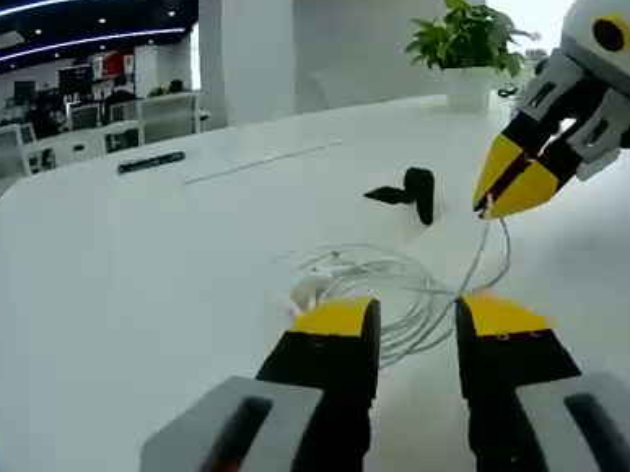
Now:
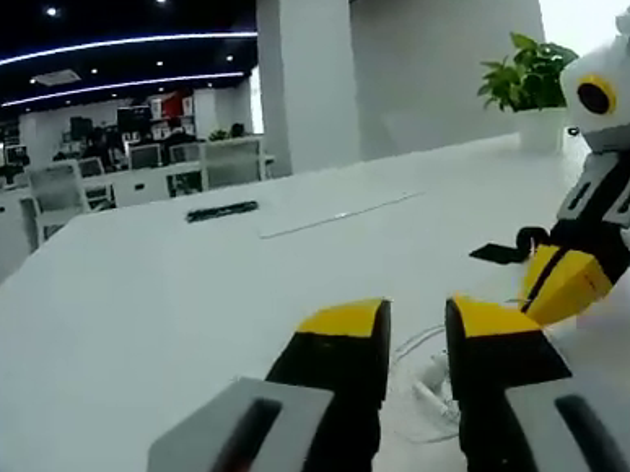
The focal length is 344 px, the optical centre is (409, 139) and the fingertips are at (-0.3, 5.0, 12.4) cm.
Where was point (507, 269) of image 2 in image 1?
[395, 208]
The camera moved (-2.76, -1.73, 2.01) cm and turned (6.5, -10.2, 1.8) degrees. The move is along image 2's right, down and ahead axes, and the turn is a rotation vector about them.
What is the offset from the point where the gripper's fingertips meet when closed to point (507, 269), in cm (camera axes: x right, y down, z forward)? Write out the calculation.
Match in image 1: (395, 208)
Lens distortion: too large to triangulate
Depth ≈ 27.1 cm
Right of the camera ≈ 8.3 cm
Down from the camera ≈ 11.1 cm
From the fingertips = (right, down, depth) − fingertips = (8.3, 11.1, 27.1) − (-0.3, 5.0, 12.4) = (8.6, 6.1, 14.7) cm
Between the fingers? no
